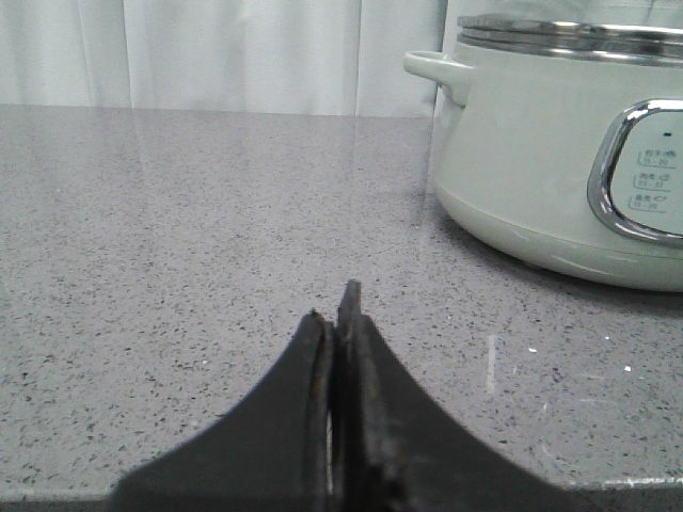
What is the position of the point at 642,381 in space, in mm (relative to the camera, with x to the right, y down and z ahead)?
(137, 68, 241)

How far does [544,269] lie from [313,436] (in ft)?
0.966

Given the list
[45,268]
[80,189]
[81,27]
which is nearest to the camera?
[45,268]

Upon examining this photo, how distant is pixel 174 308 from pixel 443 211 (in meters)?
0.234

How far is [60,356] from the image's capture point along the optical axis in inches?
9.57

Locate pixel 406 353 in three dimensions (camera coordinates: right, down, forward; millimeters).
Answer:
(31, 59, 253)

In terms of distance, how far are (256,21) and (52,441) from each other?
0.630 metres

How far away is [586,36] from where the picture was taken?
265 millimetres

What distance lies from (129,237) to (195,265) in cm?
6.6

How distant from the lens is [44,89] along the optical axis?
73.5 centimetres

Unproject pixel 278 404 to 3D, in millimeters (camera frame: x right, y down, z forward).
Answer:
(-10, 26, 79)

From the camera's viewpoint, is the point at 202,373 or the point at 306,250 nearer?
the point at 202,373

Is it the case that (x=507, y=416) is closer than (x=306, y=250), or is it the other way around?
(x=507, y=416)

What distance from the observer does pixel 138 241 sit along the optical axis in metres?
0.358

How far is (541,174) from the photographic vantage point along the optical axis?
294 millimetres

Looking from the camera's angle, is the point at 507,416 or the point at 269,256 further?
the point at 269,256

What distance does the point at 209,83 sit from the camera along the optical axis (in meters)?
0.743

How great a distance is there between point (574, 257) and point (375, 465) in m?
0.265

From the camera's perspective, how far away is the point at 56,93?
2.425 ft

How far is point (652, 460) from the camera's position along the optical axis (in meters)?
0.199

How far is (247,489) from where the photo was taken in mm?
55

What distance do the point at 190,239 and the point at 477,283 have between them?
19.5 centimetres

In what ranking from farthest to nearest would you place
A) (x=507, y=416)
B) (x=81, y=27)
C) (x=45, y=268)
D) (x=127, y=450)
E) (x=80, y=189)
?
(x=81, y=27) > (x=80, y=189) > (x=45, y=268) > (x=507, y=416) > (x=127, y=450)
